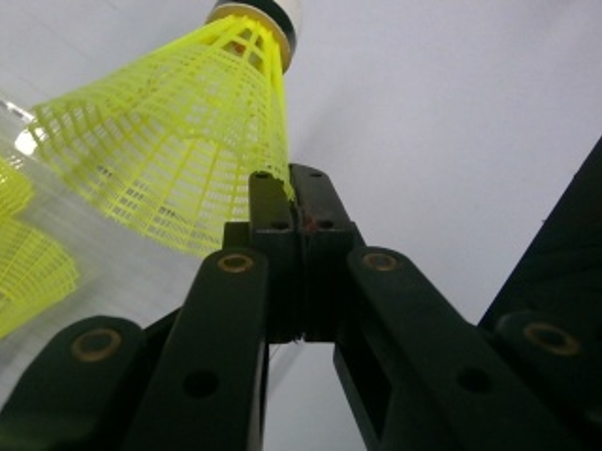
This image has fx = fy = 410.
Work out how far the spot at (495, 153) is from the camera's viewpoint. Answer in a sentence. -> The spot at (495, 153) lies at roughly 35.2 centimeters from the camera.
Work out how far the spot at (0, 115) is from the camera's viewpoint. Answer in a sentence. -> The spot at (0, 115) lies at roughly 20.1 centimeters from the camera.
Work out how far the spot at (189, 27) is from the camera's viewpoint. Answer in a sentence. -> The spot at (189, 27) lies at roughly 26.1 centimeters from the camera.
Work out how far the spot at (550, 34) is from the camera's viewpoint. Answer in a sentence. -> The spot at (550, 34) lies at roughly 39.2 centimeters from the camera.
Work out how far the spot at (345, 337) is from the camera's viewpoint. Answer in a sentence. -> The spot at (345, 337) lies at roughly 8.7 centimeters from the camera.
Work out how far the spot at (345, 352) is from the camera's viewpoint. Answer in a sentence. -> The spot at (345, 352) lies at roughly 8.7 centimeters from the camera.
